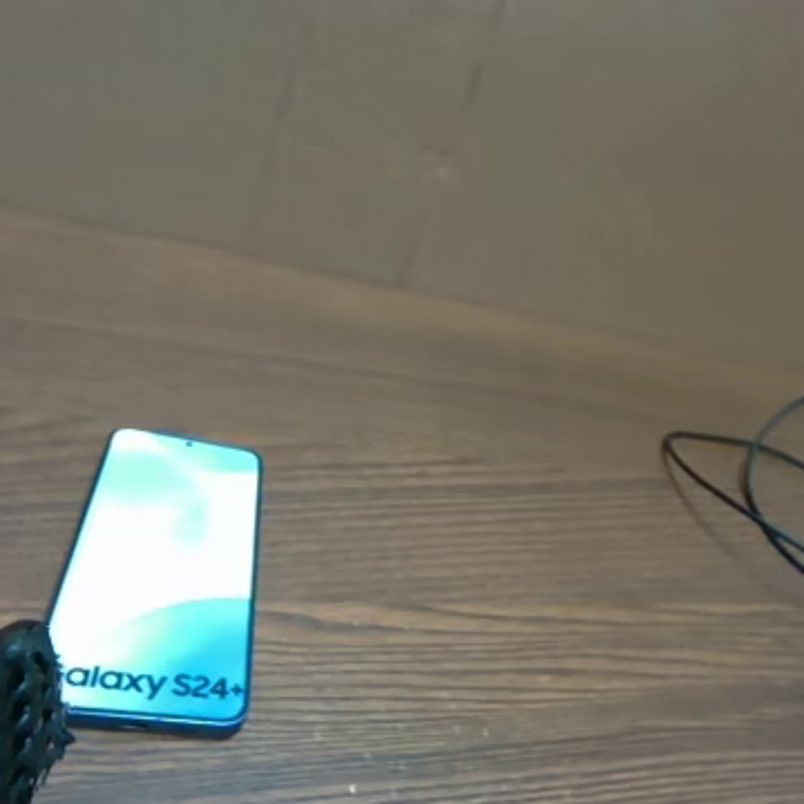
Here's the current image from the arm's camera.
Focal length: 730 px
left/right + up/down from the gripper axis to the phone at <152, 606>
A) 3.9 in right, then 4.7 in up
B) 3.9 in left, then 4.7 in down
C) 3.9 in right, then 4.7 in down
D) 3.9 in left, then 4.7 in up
B
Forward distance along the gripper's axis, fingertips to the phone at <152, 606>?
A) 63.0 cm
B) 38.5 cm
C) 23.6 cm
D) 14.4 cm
D
